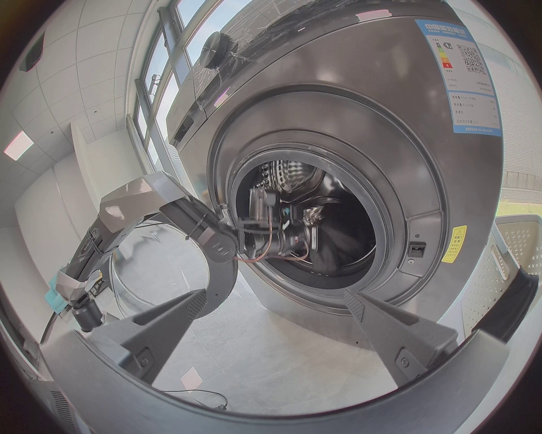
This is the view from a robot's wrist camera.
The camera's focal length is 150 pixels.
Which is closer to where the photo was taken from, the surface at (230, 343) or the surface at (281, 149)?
The surface at (281, 149).

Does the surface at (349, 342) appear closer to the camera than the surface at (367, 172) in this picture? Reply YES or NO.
NO.

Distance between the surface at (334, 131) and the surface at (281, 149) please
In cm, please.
About 7 cm.

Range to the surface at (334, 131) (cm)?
About 14 cm.

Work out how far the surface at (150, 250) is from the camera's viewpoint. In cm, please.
About 30 cm.

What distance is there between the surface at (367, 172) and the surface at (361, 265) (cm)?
About 21 cm.

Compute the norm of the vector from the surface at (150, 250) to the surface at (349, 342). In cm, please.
About 65 cm.

